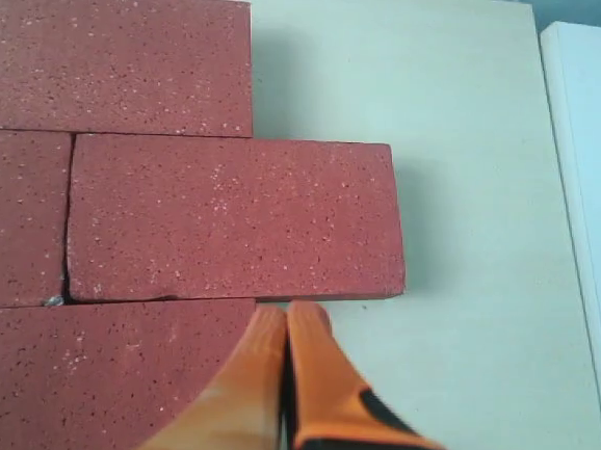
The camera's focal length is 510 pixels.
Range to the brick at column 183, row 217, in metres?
roughly 0.358 metres

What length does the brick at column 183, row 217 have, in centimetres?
roughly 23.3 centimetres

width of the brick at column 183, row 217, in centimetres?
roughly 11.5 centimetres

